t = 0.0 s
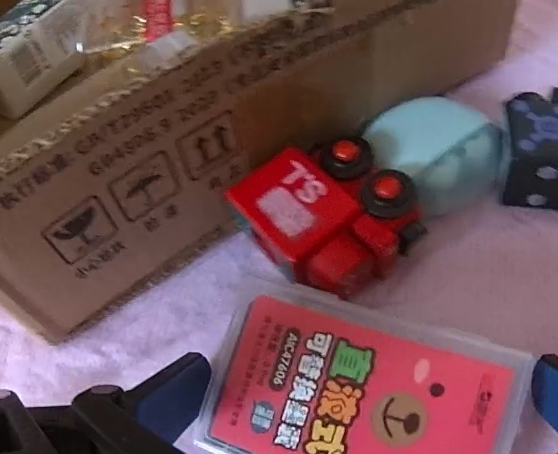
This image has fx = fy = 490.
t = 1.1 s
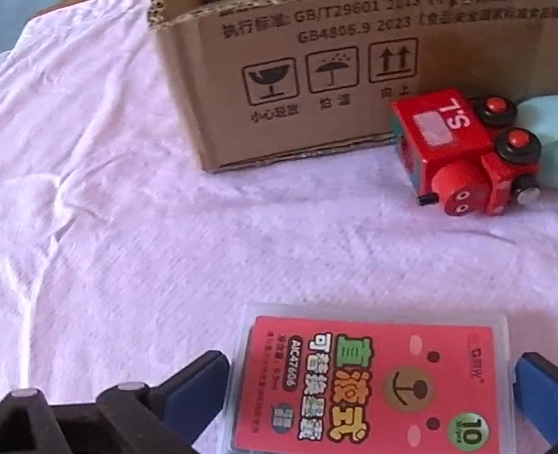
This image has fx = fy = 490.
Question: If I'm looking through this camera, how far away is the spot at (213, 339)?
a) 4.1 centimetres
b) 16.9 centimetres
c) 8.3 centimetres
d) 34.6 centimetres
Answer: b)

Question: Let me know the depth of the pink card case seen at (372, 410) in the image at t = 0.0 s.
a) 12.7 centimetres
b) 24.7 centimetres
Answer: a)

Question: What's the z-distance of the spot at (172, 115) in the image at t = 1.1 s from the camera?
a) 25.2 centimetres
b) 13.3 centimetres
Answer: a)

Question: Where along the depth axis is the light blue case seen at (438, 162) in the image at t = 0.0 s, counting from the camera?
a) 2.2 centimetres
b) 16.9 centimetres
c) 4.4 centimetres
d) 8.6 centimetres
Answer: b)

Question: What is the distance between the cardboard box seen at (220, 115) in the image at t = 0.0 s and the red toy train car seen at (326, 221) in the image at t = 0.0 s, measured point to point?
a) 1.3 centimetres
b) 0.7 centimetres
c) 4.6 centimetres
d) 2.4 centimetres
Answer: c)

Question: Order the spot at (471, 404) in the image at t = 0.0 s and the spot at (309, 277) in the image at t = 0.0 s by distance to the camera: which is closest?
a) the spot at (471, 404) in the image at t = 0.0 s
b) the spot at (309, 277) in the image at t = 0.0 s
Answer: a)

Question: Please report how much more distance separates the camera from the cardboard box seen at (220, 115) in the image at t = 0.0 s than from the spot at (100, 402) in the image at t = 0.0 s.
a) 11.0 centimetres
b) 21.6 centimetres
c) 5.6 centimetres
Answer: c)

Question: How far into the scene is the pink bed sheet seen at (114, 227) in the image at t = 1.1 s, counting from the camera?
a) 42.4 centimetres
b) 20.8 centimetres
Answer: b)

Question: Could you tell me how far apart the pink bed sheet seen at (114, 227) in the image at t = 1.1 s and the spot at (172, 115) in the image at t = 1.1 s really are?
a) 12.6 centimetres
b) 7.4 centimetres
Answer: b)

